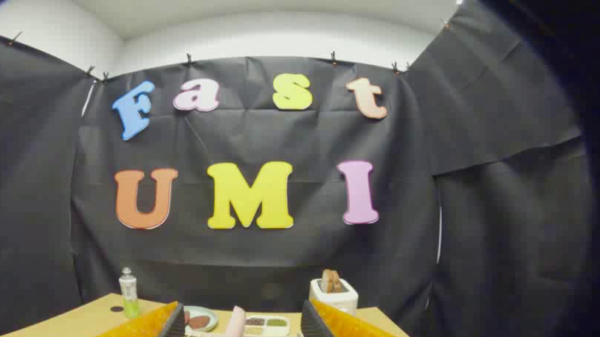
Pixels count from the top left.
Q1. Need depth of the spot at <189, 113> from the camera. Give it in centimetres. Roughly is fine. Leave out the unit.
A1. 104

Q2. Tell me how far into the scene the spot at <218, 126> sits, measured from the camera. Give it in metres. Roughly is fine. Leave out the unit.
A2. 1.04

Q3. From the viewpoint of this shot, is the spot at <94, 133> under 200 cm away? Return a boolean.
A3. true

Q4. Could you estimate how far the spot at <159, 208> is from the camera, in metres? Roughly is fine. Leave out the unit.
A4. 0.87

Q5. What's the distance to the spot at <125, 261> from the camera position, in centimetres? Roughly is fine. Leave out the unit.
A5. 75

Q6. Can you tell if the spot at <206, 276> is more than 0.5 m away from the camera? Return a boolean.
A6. true

